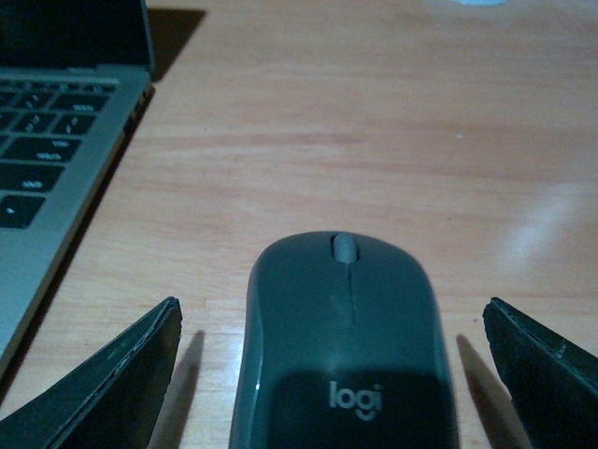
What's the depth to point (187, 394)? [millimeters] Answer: 111 millimeters
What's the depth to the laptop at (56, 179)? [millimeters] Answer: 148 millimeters
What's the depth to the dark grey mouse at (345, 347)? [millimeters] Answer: 86 millimeters
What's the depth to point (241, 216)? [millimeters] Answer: 160 millimeters
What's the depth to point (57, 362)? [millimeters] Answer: 111 millimeters
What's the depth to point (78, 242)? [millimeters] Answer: 143 millimeters
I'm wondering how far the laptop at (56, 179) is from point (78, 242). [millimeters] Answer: 29 millimeters
